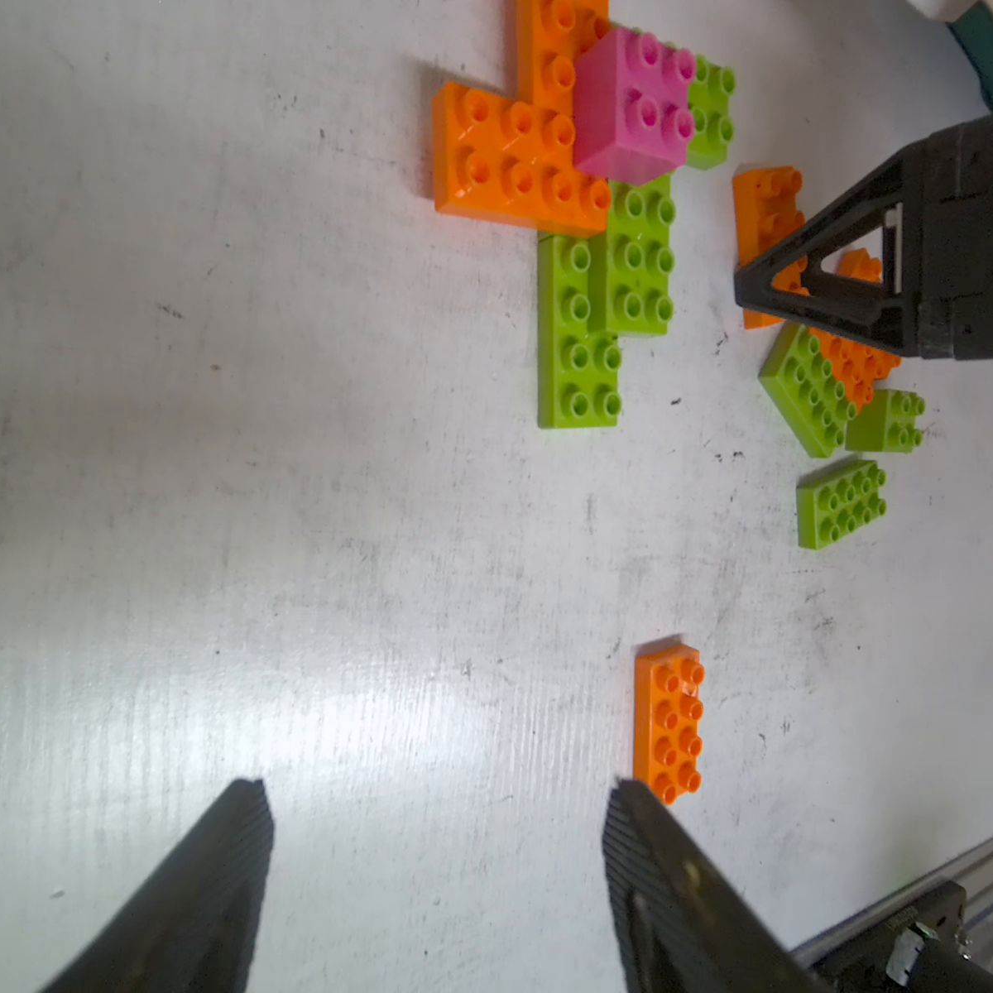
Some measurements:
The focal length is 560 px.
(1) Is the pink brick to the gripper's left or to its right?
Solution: Right
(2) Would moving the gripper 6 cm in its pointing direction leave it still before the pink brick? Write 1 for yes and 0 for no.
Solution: 1
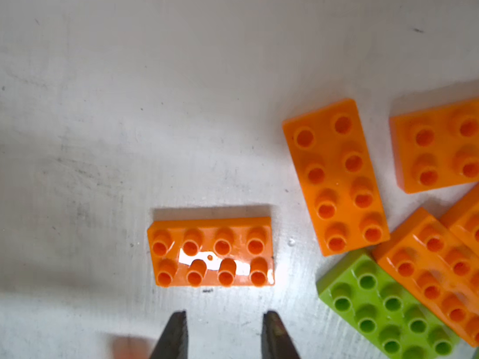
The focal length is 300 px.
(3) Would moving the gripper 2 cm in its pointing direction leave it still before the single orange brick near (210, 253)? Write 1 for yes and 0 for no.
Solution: 1
